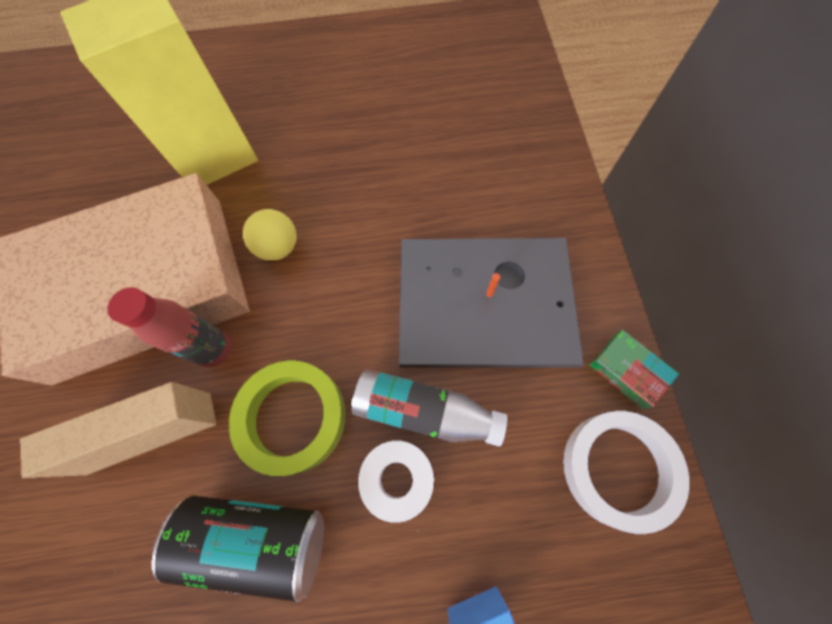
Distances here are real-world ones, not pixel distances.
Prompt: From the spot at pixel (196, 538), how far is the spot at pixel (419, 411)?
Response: Approximately 204 mm

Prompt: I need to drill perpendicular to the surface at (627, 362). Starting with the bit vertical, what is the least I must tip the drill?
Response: Approximately 0°

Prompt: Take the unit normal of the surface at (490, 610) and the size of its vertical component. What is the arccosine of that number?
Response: Approximately 90°

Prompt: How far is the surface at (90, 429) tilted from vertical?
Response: Approximately 90°

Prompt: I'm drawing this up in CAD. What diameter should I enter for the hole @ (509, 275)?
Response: Approximately 34 mm

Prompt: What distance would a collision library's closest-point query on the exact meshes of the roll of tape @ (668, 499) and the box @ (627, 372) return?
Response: Approximately 14 mm

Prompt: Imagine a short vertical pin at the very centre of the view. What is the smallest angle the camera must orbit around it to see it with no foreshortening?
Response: Approximately 70°

